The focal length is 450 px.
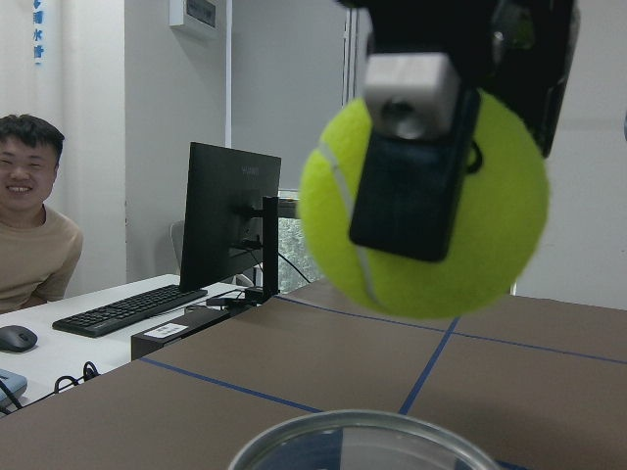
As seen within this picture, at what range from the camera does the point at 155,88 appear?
7.478 feet

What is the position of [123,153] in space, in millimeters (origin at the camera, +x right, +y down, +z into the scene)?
(-894, -395, 2144)

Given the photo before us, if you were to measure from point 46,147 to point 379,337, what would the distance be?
3.186 ft

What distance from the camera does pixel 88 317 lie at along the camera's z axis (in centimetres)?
111.6

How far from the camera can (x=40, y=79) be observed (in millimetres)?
2139

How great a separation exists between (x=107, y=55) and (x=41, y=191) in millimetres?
1207

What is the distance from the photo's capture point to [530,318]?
99.2 centimetres

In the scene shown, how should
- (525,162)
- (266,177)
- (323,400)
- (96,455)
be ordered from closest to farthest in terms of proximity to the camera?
(525,162) < (96,455) < (323,400) < (266,177)

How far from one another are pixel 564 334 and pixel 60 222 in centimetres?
134.8

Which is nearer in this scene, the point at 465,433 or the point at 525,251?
the point at 525,251

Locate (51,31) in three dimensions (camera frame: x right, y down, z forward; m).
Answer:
(-1.226, -0.961, 2.116)

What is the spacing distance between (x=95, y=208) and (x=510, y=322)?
1998mm

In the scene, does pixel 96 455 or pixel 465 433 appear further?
pixel 465 433

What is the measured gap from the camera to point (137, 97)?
2.190 metres

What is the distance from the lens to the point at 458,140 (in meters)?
0.103

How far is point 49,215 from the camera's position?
1317mm

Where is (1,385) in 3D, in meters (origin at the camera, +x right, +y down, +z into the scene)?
(-0.366, 0.174, 0.530)

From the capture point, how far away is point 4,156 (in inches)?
43.60

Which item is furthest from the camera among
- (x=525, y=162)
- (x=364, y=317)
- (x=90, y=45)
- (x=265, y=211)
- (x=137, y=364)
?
(x=90, y=45)

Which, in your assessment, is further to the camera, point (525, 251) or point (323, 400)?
point (323, 400)

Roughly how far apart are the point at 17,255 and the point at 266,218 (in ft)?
2.298

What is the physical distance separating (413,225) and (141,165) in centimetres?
233.2

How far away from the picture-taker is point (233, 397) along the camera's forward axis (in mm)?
591
